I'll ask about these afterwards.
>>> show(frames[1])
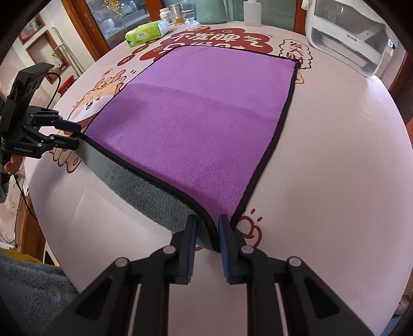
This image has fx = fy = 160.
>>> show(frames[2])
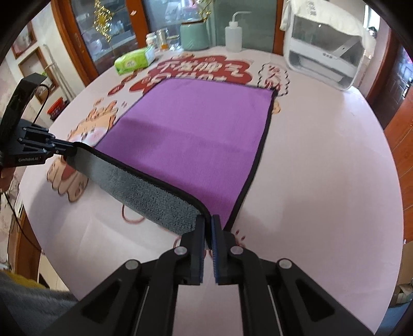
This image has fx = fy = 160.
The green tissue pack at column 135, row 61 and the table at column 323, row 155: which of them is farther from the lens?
green tissue pack
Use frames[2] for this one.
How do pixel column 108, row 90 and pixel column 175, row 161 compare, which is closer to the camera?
pixel column 175, row 161
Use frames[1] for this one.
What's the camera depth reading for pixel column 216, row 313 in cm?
11.0
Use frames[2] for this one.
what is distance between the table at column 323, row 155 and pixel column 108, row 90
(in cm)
60.8
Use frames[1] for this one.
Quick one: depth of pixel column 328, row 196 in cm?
13.3
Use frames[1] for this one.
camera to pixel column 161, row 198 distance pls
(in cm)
13.4
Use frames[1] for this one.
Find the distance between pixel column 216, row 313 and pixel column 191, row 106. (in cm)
24.0
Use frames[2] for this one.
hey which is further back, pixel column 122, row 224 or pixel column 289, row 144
pixel column 289, row 144
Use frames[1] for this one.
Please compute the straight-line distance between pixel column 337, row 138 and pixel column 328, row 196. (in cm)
9.0
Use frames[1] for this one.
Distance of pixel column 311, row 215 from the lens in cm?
13.0
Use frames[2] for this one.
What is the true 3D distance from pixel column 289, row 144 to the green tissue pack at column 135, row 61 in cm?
55.2
